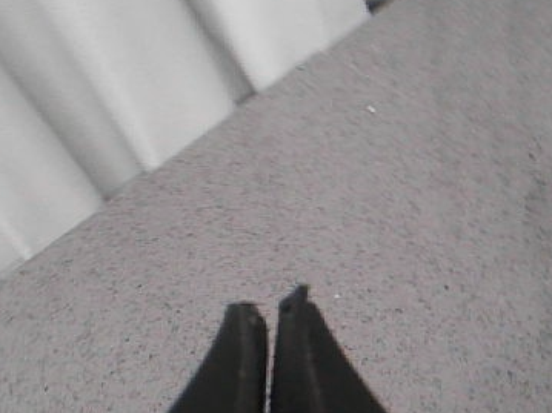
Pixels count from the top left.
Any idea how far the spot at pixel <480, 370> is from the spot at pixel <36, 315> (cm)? 28.9
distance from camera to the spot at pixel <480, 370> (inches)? 16.4
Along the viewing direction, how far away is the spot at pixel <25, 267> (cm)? 54.9
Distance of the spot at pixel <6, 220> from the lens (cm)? 52.3
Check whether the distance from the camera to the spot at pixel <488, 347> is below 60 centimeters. yes
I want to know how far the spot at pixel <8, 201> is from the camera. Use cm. 51.3
